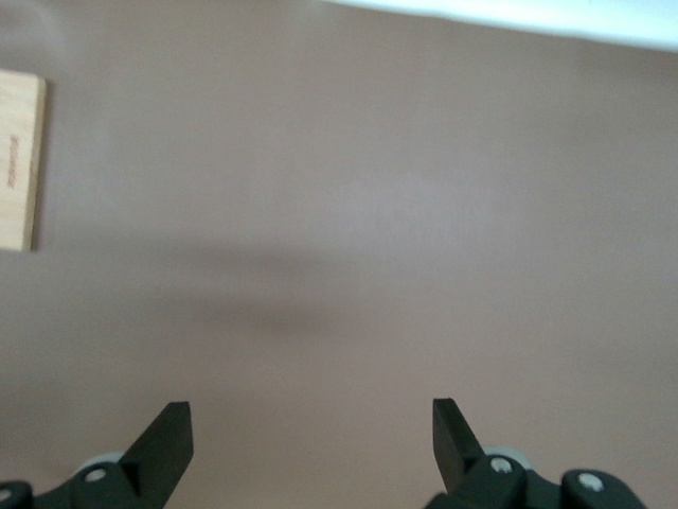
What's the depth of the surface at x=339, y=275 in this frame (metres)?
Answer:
The surface at x=339, y=275 sits 0.58 metres from the camera.
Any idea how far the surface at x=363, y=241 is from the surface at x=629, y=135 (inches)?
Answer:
The real-world distance between the surface at x=363, y=241 and the surface at x=629, y=135 is approximately 16 inches.
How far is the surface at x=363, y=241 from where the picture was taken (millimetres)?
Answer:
The camera sees the surface at x=363, y=241 at a depth of 575 millimetres.
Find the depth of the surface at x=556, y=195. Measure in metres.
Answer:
The surface at x=556, y=195 has a depth from the camera of 0.57 metres.
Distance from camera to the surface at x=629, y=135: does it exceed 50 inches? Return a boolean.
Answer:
false
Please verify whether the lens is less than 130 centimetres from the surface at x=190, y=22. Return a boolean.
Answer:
true
